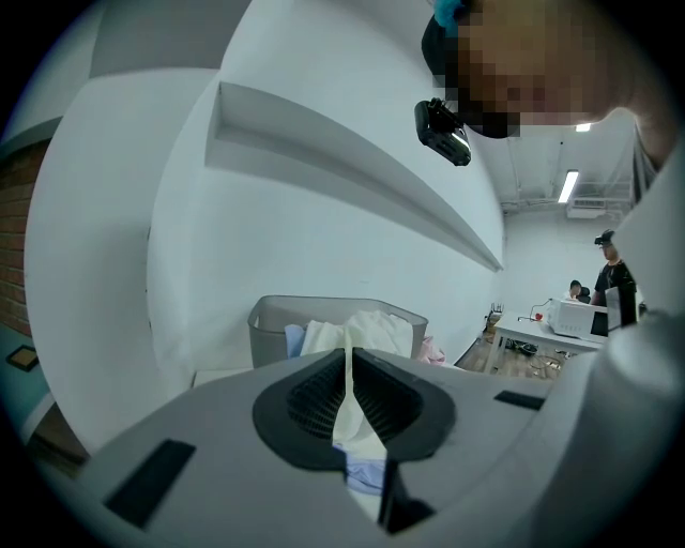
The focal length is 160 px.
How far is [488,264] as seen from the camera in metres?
2.264

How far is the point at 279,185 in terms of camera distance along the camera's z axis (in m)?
0.421

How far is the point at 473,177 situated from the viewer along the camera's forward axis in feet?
3.429

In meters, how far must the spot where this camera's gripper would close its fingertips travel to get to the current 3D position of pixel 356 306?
0.403

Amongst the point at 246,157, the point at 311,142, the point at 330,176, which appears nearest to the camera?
the point at 246,157

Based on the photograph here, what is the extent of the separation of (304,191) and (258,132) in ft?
0.766

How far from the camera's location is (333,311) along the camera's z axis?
18.95 inches

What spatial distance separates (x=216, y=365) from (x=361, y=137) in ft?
2.531

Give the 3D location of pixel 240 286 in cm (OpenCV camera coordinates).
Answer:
(-28.4, 4.0, 38.8)

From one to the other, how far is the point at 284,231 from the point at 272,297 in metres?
0.190

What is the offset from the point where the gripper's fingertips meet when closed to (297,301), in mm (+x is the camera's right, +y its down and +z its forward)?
(-146, 31, 334)

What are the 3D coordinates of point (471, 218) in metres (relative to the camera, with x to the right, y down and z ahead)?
(0.923, -0.388, 0.973)

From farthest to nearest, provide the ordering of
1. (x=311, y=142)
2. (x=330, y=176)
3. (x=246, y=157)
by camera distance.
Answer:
(x=330, y=176) → (x=311, y=142) → (x=246, y=157)

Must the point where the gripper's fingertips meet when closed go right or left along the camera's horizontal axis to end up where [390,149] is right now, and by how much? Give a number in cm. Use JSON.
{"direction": "right", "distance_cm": 13.8}

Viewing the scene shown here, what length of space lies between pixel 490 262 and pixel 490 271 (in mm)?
203

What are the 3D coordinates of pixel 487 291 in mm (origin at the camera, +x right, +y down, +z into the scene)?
(2665, 377, 2437)

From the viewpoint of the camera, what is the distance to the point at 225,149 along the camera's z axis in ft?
1.036

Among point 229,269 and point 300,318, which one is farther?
point 300,318

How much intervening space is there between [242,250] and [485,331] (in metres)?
4.330

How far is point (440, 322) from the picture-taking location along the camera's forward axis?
115.2 cm

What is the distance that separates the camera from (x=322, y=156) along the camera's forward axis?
481mm

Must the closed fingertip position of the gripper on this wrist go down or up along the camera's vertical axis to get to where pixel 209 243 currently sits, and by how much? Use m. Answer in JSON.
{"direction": "up", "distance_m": 0.125}

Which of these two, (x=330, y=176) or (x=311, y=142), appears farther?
(x=330, y=176)

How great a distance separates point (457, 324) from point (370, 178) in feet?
5.475

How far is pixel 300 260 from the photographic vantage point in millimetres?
482

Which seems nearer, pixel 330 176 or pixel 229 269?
pixel 229 269

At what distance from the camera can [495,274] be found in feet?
9.560
